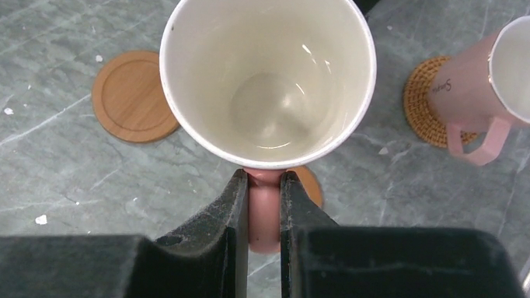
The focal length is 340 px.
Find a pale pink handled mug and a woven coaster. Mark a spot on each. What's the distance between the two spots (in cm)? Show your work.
Pale pink handled mug: at (515, 82), depth ≈ 27.6 cm
Woven coaster: at (428, 128), depth ≈ 35.0 cm
Gap across the image ≈ 5.5 cm
Depth gap = 35.0 − 27.6 = 7.4 cm
Distance = √(gap across the image² + depth gap²) = √(5.5² + 7.4²) = 9.2 cm
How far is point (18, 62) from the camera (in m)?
0.318
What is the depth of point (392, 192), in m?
0.346
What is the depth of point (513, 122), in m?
0.244
